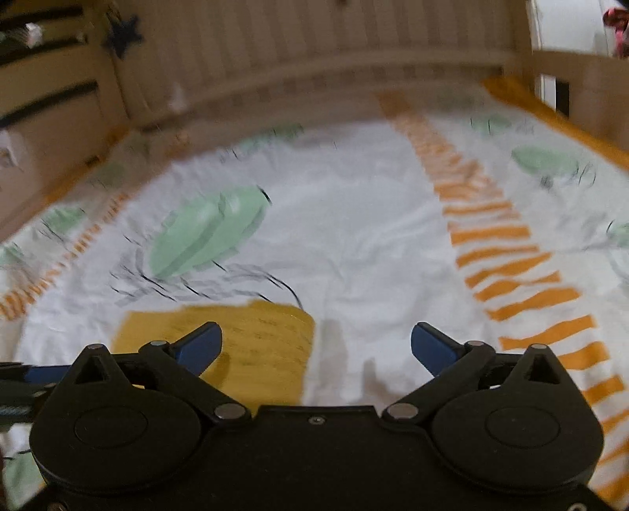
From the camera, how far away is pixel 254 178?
23.00 inches

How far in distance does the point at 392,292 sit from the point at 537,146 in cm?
48.8

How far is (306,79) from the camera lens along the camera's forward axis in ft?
3.38

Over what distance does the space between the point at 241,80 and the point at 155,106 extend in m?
0.49

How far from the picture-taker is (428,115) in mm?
701

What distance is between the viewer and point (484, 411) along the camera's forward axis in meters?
0.05

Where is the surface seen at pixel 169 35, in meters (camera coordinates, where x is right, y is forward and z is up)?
(-0.681, 0.917, 1.019)

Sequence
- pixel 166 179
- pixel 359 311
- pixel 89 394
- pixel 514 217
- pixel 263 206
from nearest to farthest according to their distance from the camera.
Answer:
pixel 89 394 < pixel 359 311 < pixel 514 217 < pixel 263 206 < pixel 166 179

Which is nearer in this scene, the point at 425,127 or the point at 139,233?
the point at 139,233

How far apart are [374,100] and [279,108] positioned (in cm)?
36.9

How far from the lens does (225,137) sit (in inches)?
39.50

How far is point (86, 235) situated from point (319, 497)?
83.3cm

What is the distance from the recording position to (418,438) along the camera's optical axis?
0.05 m

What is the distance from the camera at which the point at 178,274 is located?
36.7 centimetres

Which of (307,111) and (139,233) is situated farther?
(307,111)

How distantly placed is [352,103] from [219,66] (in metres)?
0.63

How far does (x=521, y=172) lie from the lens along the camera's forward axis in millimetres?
371

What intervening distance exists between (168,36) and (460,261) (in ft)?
4.81

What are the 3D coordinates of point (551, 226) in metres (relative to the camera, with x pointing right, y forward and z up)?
(0.269, 0.257, 0.036)

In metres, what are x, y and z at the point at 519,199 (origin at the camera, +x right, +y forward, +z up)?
(0.264, 0.314, 0.076)

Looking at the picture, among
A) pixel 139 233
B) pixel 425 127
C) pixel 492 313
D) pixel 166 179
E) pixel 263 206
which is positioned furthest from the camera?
pixel 166 179

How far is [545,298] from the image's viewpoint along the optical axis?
0.620 ft

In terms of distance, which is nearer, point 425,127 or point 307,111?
point 425,127
